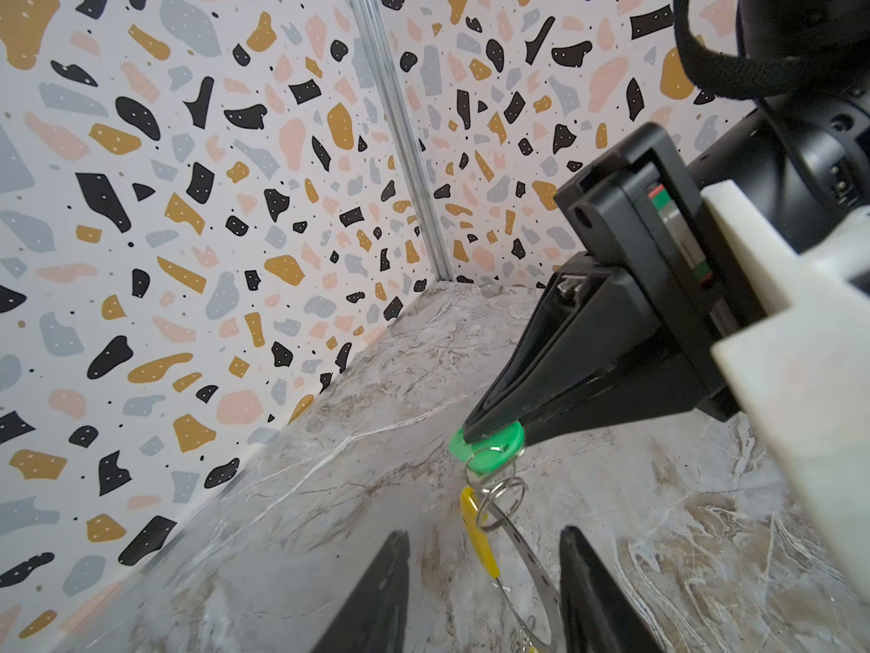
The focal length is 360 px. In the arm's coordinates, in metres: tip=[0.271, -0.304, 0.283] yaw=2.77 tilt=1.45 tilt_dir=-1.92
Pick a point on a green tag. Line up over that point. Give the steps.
Green tag: pixel (508, 441)
Going straight down, the gripper lands: below the picture
Error right in the picture: about 0.010 m
Error up in the picture: about 0.037 m
Picture right, in the arm's axes = (cos(yaw), sin(yaw)) = (cos(2.77), sin(2.77)) = (-0.932, 0.363)
Picture up, in the arm's axes = (-sin(yaw), cos(yaw)) = (-0.363, -0.932)
Move = error right * picture right + error up * picture up = 0.010 * (-0.932, 0.363) + 0.037 * (-0.363, -0.932) = (-0.023, -0.031) m
Target = tip + move = (0.271, -0.304) + (-0.023, -0.031) = (0.248, -0.335) m
Length of the move = sqrt((-0.023)^2 + (-0.031)^2) = 0.039 m
Lined up before moving (within 0.02 m)? 0.039 >= 0.02, so no
